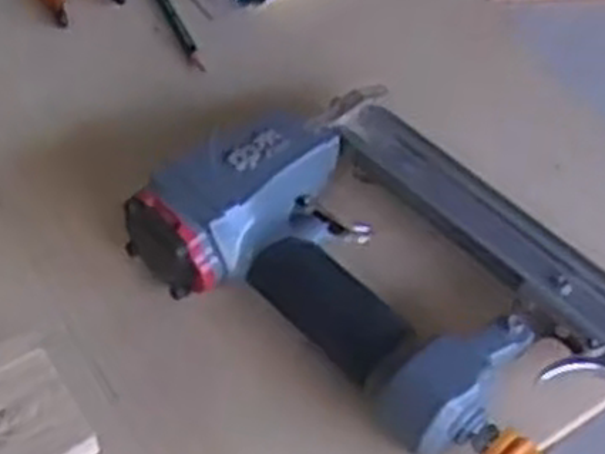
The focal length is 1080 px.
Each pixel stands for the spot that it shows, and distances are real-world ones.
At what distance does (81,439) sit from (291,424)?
0.150m

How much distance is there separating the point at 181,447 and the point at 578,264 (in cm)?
21.9

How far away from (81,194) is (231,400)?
0.507 feet

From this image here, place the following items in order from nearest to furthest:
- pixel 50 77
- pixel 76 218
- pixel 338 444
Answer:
pixel 338 444, pixel 76 218, pixel 50 77

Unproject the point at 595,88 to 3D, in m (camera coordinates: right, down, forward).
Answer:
(0.392, -0.186, 1.468)

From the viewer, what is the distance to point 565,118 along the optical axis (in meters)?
0.671

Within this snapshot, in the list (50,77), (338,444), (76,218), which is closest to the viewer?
(338,444)

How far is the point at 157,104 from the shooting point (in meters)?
0.648

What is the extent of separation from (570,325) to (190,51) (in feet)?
0.945

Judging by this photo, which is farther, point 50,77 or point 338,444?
point 50,77

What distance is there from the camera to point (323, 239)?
0.558 meters

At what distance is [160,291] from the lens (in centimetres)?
56.8

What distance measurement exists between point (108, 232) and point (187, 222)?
0.080 meters

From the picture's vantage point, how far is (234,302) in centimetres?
57.0

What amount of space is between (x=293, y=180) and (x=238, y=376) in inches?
4.09

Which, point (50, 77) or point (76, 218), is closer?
point (76, 218)

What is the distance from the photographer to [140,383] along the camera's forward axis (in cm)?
53.8

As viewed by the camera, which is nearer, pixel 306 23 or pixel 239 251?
pixel 239 251

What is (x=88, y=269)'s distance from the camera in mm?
577

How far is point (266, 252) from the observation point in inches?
21.37

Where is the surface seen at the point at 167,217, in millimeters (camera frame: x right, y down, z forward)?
(-66, -5, 526)

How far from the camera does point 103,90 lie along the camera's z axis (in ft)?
2.140

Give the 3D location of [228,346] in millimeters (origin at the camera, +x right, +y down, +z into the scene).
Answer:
(-38, 61, 557)
